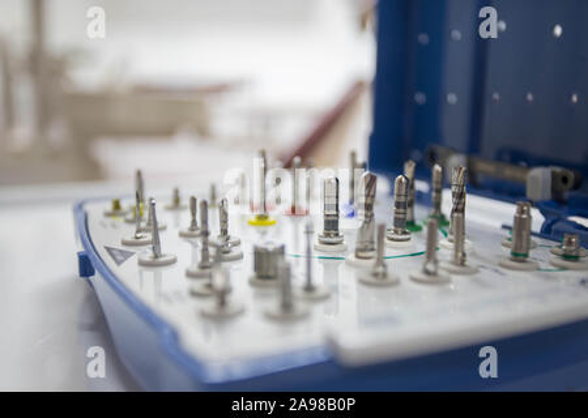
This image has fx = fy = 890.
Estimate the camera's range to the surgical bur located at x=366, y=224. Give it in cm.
Maybe 21.3 centimetres.

